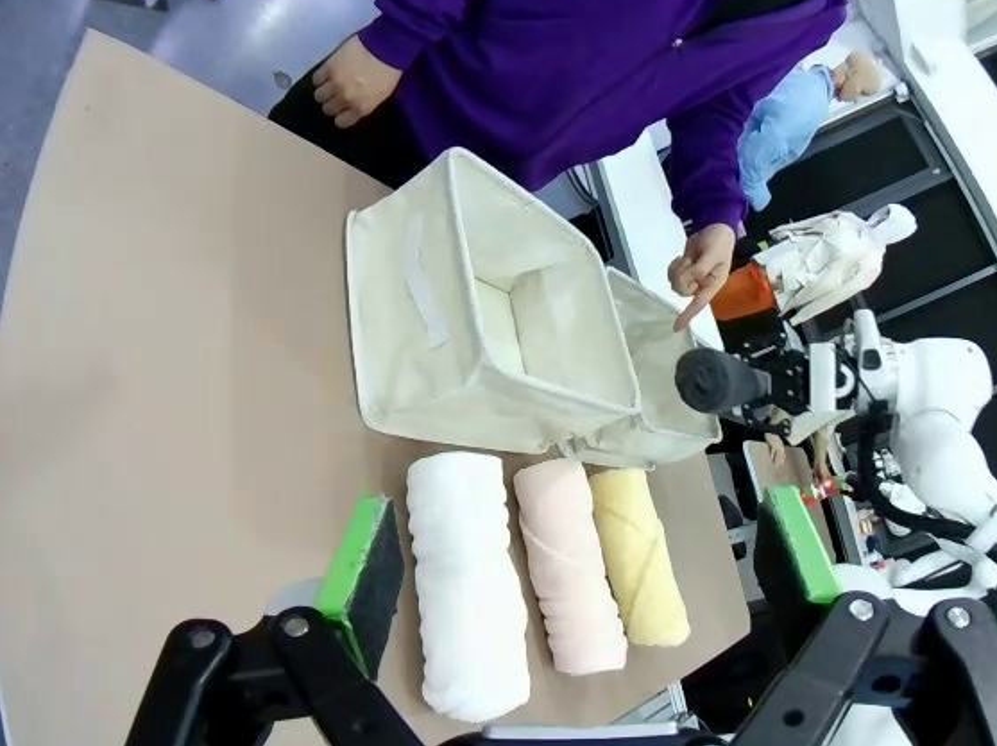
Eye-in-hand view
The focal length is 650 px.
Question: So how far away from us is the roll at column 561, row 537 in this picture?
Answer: It's about 0.600 m away.

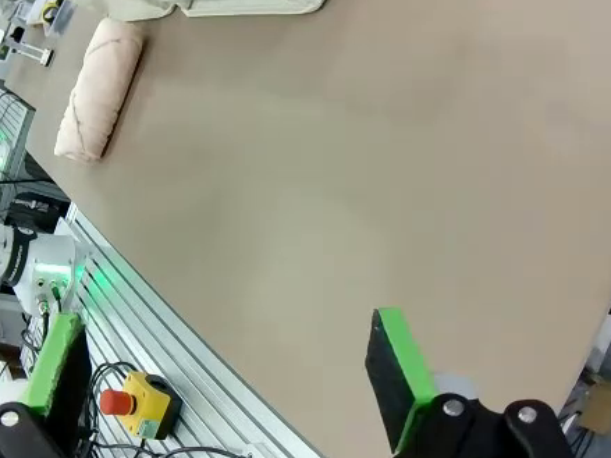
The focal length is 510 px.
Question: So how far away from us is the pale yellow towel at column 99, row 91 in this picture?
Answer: It's about 0.693 m away.

